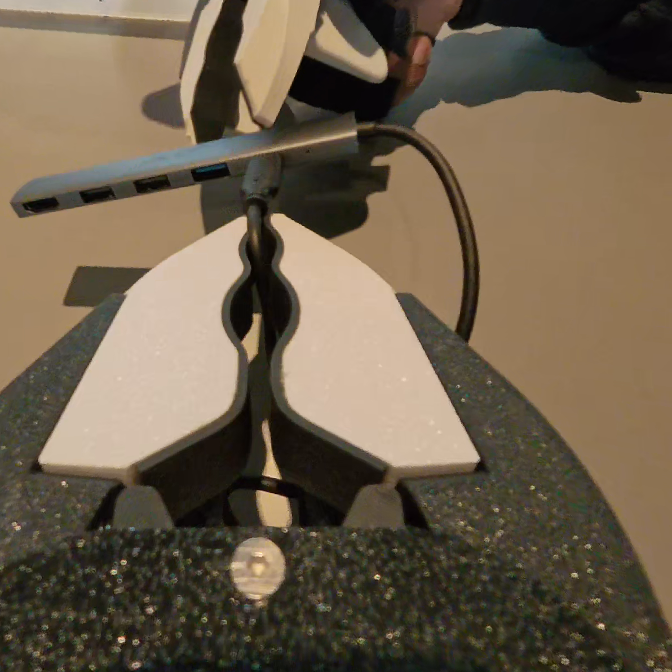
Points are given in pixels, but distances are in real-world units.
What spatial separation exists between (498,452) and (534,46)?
0.338m

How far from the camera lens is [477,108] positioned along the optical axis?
275 mm

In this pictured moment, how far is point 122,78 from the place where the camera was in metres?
0.258

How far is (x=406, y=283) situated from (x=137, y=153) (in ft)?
0.542

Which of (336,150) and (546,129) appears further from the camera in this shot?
(546,129)

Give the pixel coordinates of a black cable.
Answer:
[258, 247]

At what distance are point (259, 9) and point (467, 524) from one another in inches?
6.00

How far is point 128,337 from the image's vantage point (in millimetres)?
79

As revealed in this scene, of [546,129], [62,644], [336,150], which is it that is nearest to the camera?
[62,644]

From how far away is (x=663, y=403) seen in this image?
0.208 meters

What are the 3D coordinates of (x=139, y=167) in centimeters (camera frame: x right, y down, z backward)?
(-6.9, -6.0, -14.3)

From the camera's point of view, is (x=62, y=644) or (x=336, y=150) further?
(x=336, y=150)

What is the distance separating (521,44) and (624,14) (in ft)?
0.252

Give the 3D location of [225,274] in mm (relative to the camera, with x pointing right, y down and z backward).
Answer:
(-25, -14, -96)

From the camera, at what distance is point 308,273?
99 millimetres

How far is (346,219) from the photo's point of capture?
22.9cm

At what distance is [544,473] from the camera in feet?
0.234

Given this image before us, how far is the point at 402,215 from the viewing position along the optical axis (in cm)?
23.4
